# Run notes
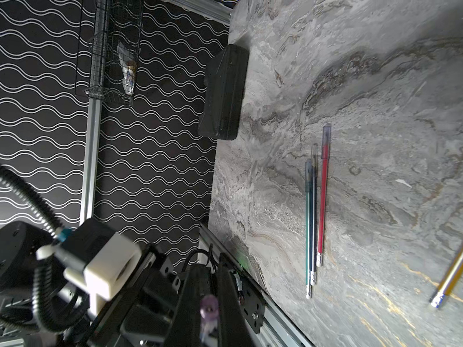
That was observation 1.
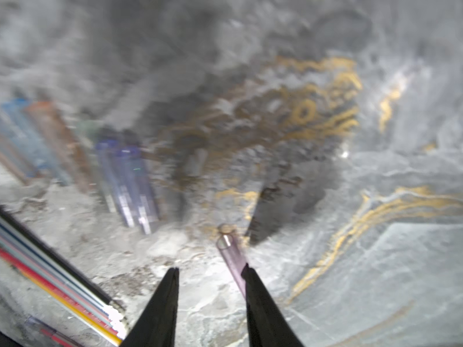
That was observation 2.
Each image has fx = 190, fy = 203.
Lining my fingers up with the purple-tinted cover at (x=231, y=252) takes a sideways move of 0.9 centimeters to the right.
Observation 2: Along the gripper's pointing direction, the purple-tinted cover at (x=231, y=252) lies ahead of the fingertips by 1.6 centimeters.
